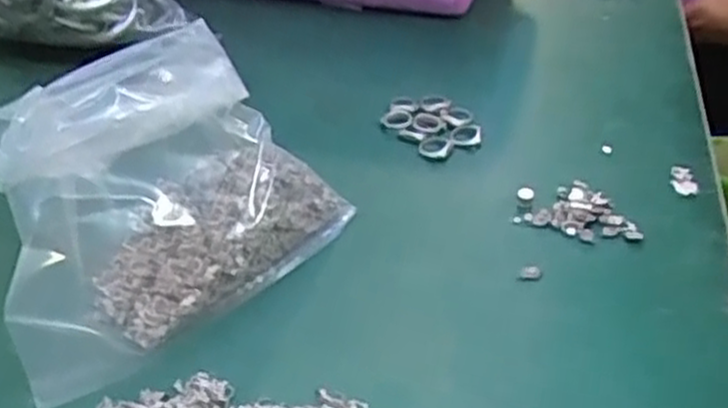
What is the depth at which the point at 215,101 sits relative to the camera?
0.43 metres

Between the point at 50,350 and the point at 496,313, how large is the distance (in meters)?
0.24

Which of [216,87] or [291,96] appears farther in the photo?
[291,96]

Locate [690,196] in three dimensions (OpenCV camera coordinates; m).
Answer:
(0.206, -0.005, 0.502)

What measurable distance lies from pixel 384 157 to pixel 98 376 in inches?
9.53

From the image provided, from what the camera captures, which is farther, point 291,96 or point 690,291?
point 291,96

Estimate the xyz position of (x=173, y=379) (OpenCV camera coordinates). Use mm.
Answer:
(-100, 92, 412)

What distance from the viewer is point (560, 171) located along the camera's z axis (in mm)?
514

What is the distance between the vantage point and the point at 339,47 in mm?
631

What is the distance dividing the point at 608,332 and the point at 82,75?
0.30 m

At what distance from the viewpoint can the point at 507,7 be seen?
67.9 centimetres

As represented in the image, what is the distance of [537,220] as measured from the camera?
0.49m

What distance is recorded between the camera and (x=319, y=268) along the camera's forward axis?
1.578ft

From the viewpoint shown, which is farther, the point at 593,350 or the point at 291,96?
the point at 291,96

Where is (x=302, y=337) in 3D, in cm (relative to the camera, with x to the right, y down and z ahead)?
(-3.4, 7.4, 43.7)

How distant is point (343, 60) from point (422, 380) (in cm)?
29.0

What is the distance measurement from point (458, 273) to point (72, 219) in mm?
218

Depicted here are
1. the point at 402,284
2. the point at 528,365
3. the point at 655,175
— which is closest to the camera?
the point at 528,365

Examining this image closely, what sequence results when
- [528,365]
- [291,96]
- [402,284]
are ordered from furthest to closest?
[291,96] → [402,284] → [528,365]

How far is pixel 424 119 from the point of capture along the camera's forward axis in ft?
1.88

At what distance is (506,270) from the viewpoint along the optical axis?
0.47 m

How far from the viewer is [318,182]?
0.49m

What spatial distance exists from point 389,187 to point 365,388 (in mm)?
163
